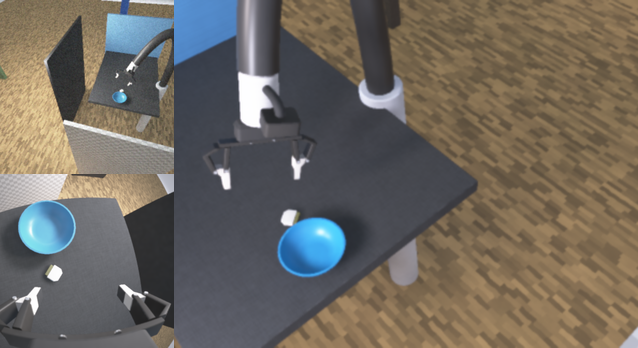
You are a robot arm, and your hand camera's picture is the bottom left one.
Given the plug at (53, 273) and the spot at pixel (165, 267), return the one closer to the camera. The plug at (53, 273).
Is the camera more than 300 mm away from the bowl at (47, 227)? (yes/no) No.
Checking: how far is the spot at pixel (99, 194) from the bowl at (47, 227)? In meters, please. 1.329 m.
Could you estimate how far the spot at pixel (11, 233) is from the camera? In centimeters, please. 17.0 cm.
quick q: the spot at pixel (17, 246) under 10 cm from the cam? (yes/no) No.
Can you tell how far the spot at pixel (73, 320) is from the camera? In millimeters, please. 216 mm.
